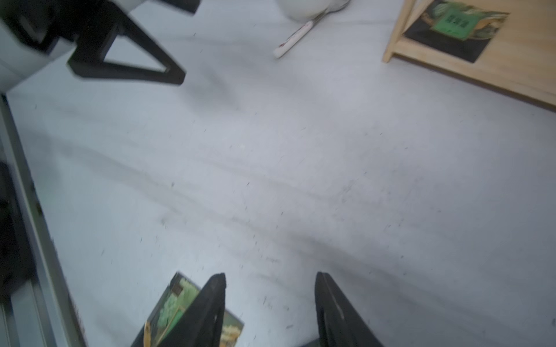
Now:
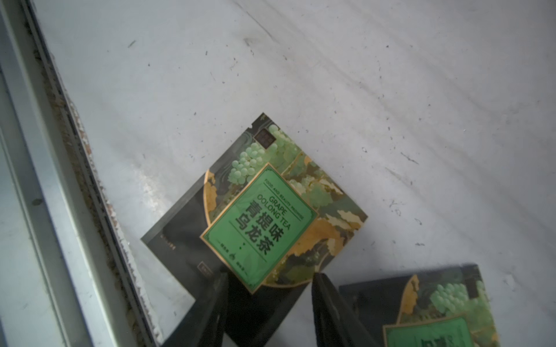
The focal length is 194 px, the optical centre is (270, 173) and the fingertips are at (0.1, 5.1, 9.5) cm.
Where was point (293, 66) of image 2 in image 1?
[190, 225]
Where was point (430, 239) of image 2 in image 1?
[297, 319]
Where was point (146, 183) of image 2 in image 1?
out of view
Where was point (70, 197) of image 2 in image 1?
out of view
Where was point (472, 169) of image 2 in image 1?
[321, 249]
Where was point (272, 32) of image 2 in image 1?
[177, 208]
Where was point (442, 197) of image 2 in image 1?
[301, 281]
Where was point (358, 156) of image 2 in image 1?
[237, 272]
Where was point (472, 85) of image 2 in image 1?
[311, 183]
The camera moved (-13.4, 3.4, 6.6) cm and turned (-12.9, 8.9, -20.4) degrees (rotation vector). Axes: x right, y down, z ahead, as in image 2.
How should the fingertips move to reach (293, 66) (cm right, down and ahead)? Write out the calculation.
Match in image 1: (190, 225)
Lens distortion: small
With the camera's turn undone = (190, 225) rotated by (12.9, -8.9, 20.4) degrees = (148, 145)
Shift in x = 148 − 293 = -145 px
Pixels from centre = 148 − 270 = -122 px
Depth = (focal length × move right − pixels from centre × move ahead) / shift = (194 × (-13.4) − (-122) × 6.6) / (-145) = (-2599.6 − (-805.2)) / (-145) = -1794.4 / (-145) = 12.4 cm
Right of the camera ≈ 1.5 cm
Down from the camera ≈ -6.4 cm
From the fingertips = (right, down, depth) − fingertips = (1.5, -6.4, 12.4) − (0.1, 5.1, 9.5) = (1.4, -11.5, 2.9) cm
Is that point where the fingertips would close? no
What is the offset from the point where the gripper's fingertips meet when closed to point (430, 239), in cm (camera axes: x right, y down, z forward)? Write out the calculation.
Match in image 1: (297, 319)
Lens distortion: small
With the camera's turn undone = (297, 319) rotated by (12.9, -8.9, 20.4) degrees = (227, 256)
Shift in x = 227 − 430 = -203 px
Pixels from centre = 227 − 270 = -43 px
Depth = (focal length × move right − pixels from centre × move ahead) / shift = (194 × (-13.4) − (-43) × 6.6) / (-203) = (-2599.6 − (-283.8)) / (-203) = -2315.8 / (-203) = 11.4 cm
Right of the camera ≈ 9.4 cm
Down from the camera ≈ 3.6 cm
From the fingertips = (right, down, depth) − fingertips = (9.4, 3.6, 11.4) − (0.1, 5.1, 9.5) = (9.3, -1.5, 1.9) cm
Is that point where the fingertips would close? no
